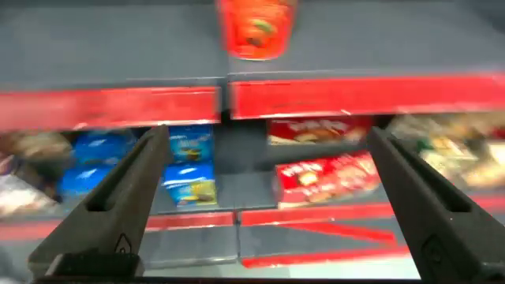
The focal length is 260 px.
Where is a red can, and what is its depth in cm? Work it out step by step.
Position in the image: (256, 28)
Opposite edges: (224, 29), (290, 29)
Span in pixels = 290 - 224 = 66 px
Real span ~ 6.7 cm
Depth = focal length * real span / span in pixels = 260 * 6.7 / 66 = 26.4 cm
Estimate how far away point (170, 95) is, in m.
0.261
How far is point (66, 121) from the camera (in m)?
0.262
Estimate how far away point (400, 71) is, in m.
0.274
